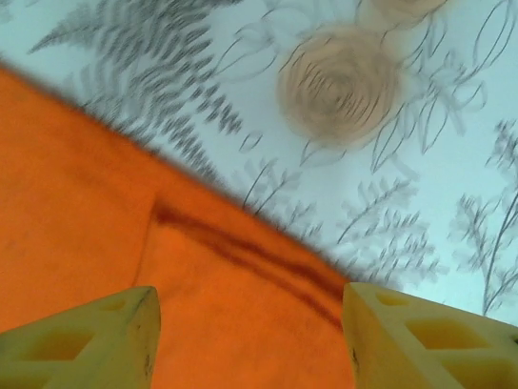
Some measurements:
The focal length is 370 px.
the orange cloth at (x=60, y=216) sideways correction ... Left: 88mm
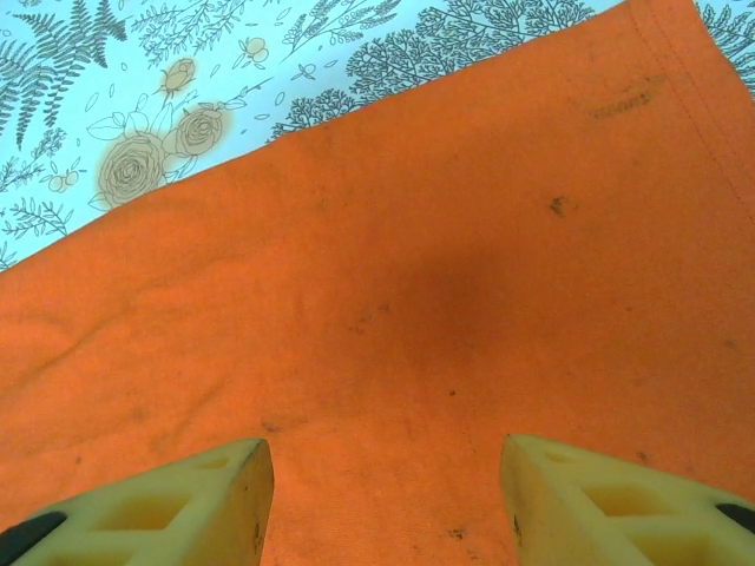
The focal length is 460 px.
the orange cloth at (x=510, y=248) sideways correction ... Right: 49mm
